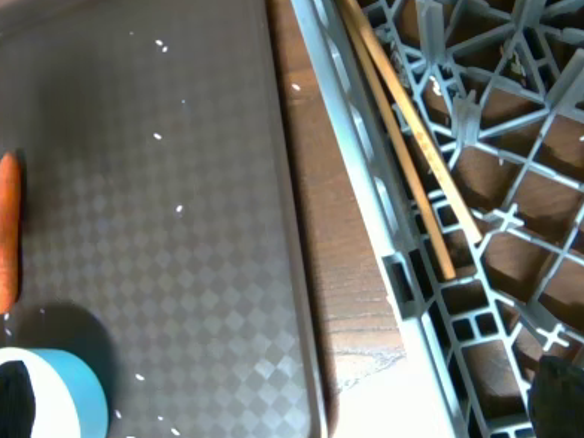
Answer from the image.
[INFO] the spot at (x=152, y=146) depth estimate (millimetres): 375
[INFO] the spot at (x=327, y=264)/the spot at (x=404, y=224) farther from lens: spot at (x=327, y=264)
[INFO] the spot at (x=422, y=115) distance from lens (millimetres): 296
[INFO] greater camera distance (the spot at (x=432, y=142), the spot at (x=312, y=100)): spot at (x=312, y=100)
[INFO] measured depth of the spot at (x=501, y=157) (millimetres): 284
[INFO] true distance the spot at (x=422, y=115) to the spot at (x=404, y=224) (millimetres): 77
[INFO] the spot at (x=327, y=264) distance from the spot at (x=312, y=100) (millimetres): 114
[INFO] d(the spot at (x=501, y=157), the spot at (x=152, y=146)) (millimetres): 249
